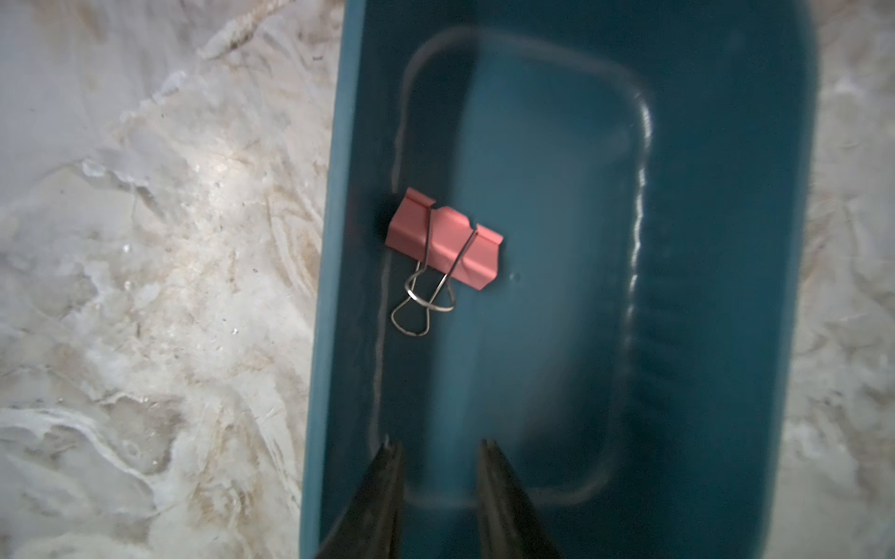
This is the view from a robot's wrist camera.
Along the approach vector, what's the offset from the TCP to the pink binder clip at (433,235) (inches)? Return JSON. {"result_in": 2.7}
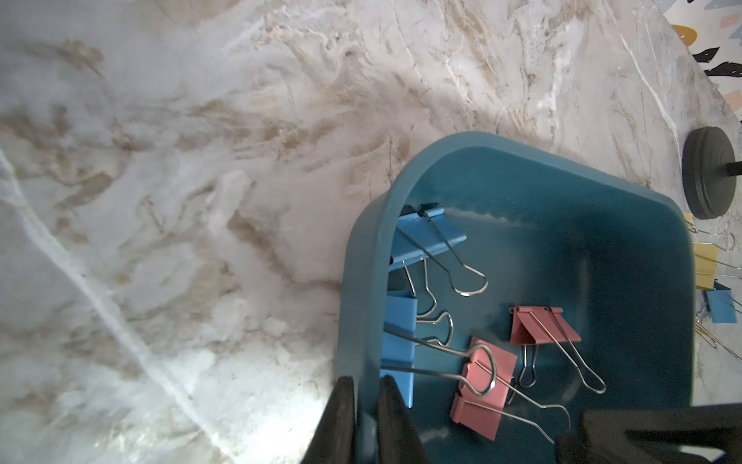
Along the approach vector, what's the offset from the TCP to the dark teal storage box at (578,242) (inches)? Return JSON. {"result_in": 5.2}
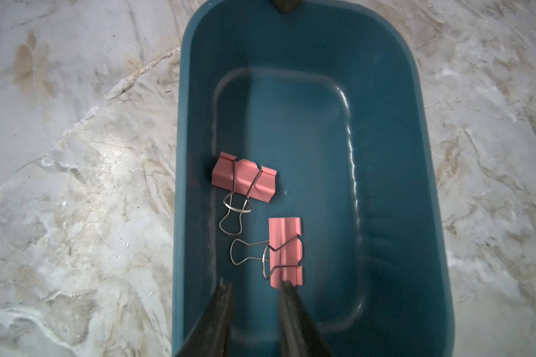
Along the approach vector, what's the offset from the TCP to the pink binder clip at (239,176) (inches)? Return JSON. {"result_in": 3.1}
